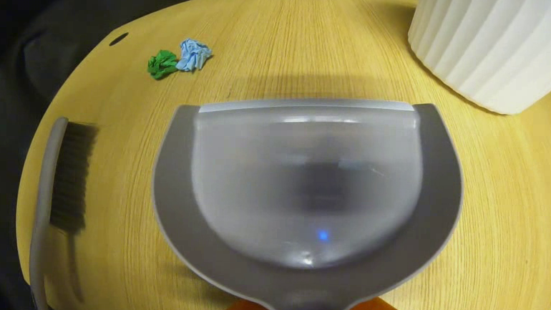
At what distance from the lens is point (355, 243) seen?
0.129 metres

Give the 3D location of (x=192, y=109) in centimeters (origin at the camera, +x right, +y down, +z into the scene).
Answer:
(-6.7, -4.5, 18.2)

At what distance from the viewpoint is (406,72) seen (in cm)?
20.1

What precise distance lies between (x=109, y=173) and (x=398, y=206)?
0.815 feet

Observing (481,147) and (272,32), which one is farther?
(272,32)

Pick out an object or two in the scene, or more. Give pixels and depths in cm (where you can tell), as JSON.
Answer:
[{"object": "grey dustpan", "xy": [308, 184], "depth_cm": 15.2}, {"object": "garbage bin", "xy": [489, 25]}, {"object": "wooden desktop", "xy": [527, 205]}, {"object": "small grey broom", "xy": [60, 184]}]

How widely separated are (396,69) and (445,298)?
236 mm

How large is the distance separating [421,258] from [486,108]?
0.199 m

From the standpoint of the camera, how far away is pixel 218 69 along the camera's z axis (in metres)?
0.227

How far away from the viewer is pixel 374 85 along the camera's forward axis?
19.4 cm

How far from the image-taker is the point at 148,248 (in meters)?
0.148

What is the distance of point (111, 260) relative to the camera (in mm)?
147

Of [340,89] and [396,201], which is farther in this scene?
[340,89]

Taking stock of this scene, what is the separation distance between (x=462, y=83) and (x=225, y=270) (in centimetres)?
26.0

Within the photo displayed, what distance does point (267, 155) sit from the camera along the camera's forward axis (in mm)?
165

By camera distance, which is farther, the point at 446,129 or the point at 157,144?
the point at 157,144

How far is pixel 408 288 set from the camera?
0.113 m

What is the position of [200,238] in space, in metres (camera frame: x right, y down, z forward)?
(-0.047, 0.055, 0.130)
